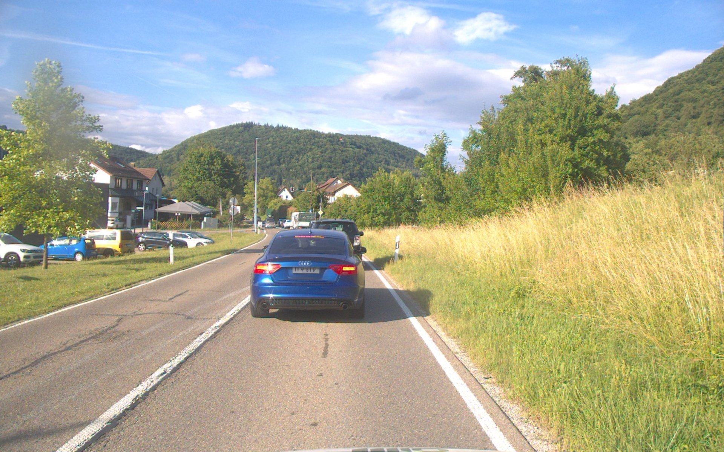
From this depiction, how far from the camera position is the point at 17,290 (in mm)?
15239

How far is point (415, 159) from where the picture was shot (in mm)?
58191

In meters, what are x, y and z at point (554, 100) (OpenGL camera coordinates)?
(9.25, 5.78, -30.12)

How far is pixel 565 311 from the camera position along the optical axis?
9.39 metres

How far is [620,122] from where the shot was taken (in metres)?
33.6

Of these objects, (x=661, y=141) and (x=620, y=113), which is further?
(x=661, y=141)

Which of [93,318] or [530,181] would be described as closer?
[93,318]

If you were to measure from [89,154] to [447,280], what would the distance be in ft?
56.5

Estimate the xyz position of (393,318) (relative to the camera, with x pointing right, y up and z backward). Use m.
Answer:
(0.41, -1.48, -9.75)

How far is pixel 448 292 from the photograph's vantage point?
11.7m

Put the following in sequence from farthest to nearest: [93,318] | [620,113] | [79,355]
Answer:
[620,113], [93,318], [79,355]

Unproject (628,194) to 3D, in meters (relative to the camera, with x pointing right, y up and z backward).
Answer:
(6.92, 0.69, -16.22)

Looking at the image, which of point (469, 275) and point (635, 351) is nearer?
point (635, 351)

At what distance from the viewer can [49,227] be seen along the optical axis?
23180 mm

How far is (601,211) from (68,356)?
12.0 m

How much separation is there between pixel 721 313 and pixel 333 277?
4.99 m

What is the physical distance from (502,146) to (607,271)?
2032 centimetres

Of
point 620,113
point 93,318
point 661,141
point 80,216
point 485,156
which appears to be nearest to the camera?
point 93,318

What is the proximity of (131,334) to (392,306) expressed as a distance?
15.6 ft

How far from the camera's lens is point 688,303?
637cm

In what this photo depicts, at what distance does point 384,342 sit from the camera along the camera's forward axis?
793cm

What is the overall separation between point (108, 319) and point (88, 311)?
4.07 ft

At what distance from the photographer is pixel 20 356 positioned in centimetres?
668
